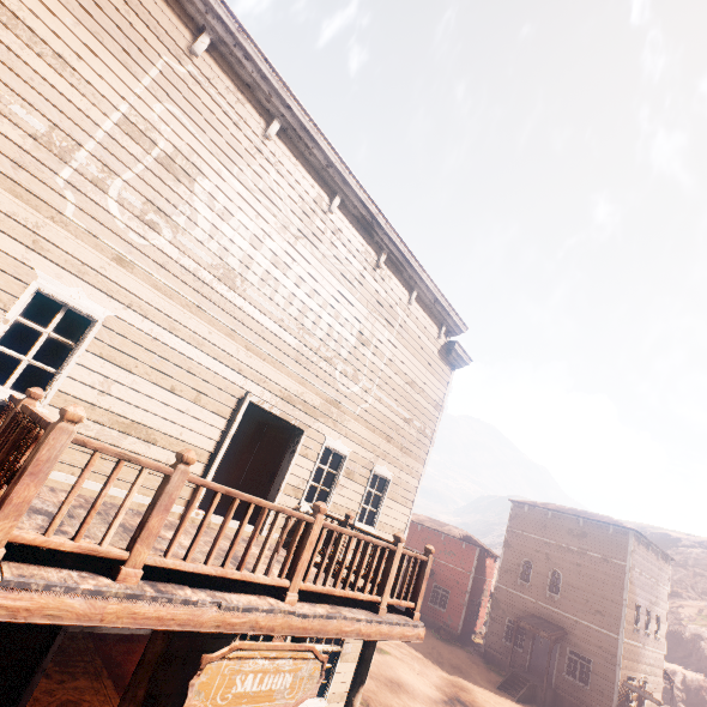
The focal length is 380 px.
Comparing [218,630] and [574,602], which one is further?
[574,602]

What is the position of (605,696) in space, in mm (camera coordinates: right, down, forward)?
(13997, 19051, 21185)

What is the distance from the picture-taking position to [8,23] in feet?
16.1

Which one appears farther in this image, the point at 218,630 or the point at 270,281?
the point at 270,281

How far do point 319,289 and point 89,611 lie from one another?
693 cm

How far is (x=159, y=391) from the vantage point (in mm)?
6268

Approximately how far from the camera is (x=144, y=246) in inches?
239

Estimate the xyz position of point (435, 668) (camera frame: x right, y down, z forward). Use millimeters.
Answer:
(4554, 17480, 21195)

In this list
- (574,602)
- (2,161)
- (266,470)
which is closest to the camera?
(2,161)

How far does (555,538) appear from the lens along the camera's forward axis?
88.2ft

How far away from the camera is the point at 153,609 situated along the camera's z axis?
3142 mm

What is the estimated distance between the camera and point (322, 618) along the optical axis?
4.46 m

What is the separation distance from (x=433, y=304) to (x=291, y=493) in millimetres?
7003

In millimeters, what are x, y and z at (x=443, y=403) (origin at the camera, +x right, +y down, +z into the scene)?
(2995, 1641, 12724)

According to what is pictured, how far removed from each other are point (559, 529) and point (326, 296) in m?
27.3

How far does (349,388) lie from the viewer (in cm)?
948

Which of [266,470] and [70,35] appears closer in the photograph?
[70,35]

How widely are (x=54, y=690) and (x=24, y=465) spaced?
8.09 metres

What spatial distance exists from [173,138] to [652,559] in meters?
34.8

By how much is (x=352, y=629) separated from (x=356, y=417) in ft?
17.0

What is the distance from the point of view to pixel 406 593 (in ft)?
19.9

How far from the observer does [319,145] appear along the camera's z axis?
8349mm

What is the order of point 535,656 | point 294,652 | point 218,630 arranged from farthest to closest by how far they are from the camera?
point 535,656
point 294,652
point 218,630
